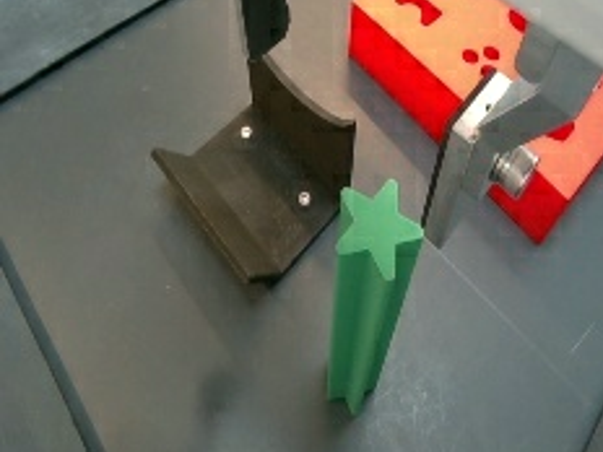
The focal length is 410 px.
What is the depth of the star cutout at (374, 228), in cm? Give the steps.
Physical size ≈ 3.0 cm
Opposite edges: (345, 227), (422, 231)
Apparent size = √((422 − 345)² + (231 − 227)²) = 77 px
Depth = focal length × physical size / apparent size = 410 × 3.0 / 77 = 16.0 cm
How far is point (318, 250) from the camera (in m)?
0.32
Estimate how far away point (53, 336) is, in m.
0.29
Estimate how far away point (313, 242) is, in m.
0.33
